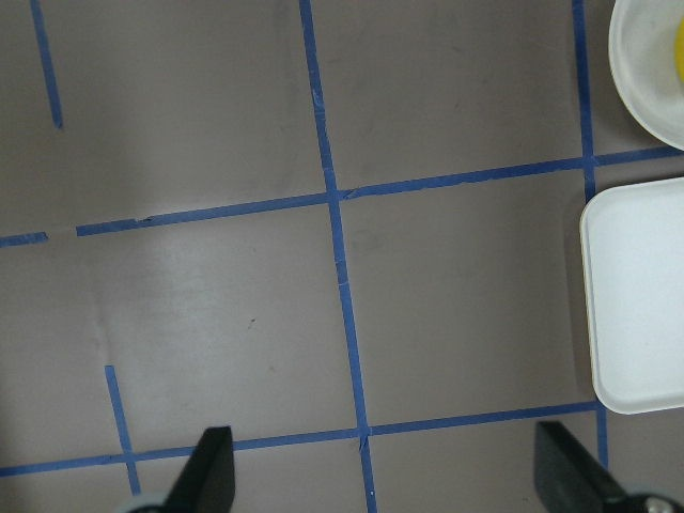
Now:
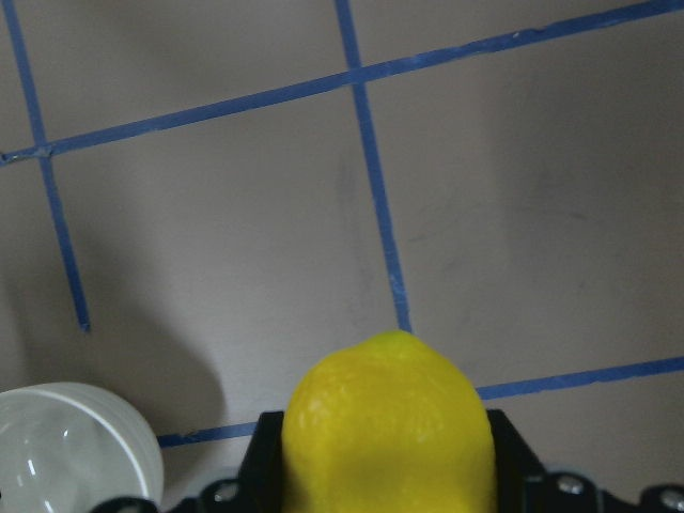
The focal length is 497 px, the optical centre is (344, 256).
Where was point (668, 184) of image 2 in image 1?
[525, 29]
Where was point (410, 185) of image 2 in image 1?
[332, 17]
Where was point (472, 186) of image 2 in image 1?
[380, 21]
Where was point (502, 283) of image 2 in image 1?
[399, 102]
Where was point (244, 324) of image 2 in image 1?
[193, 127]
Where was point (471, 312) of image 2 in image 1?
[374, 124]
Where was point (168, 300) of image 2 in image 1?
[131, 104]
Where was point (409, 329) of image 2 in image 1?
[326, 136]
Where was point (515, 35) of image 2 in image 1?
out of view
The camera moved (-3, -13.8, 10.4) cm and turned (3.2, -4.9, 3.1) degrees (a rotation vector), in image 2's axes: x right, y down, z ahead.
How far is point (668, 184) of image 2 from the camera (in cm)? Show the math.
In image 1: (525, 29)
Lens distortion: small
Without the rotation = (525, 29) rotated by (-3.2, 4.9, -3.1) degrees = (557, 44)
Parallax in y = 44 - 184 = -140 px
Pixels from centre = 44 - 256 = -212 px
Depth = (focal length * move down - pixels from centre * move ahead) / parallax = (497 * (-13.8) - (-212) * 10.4) / (-140) = (-6858.6 - (-2204.8)) / (-140) = -4653.8 / (-140) = 33.2 cm
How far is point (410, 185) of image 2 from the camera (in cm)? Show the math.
In image 1: (332, 17)
Lens distortion: small
Without the rotation = (332, 17) rotated by (-3.2, 4.9, -3.1) degrees = (362, 50)
Parallax in y = 50 - 185 = -135 px
Pixels from centre = 50 - 256 = -206 px
Depth = (focal length * move down - pixels from centre * move ahead) / parallax = (497 * (-13.8) - (-206) * 10.4) / (-135) = (-6858.6 - (-2142.4)) / (-135) = -4716.2 / (-135) = 34.9 cm
